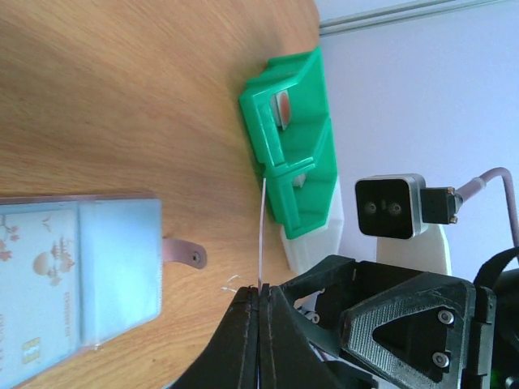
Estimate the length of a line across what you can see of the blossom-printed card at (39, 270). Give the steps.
Actual size ≈ 8.8 cm
Endpoints: (39, 212), (39, 371)
Size in pixels = 371 - 212 = 159 px
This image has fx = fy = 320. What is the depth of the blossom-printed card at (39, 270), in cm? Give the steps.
Distance = focal length × actual size / size in pixels = 320 × 8.8 / 159 = 17.7 cm
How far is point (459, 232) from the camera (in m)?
0.65
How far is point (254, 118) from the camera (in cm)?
39.4
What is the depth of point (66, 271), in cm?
18.9
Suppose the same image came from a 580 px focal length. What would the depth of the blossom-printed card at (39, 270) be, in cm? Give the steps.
Distance = focal length × actual size / size in pixels = 580 × 8.8 / 159 = 32.1 cm
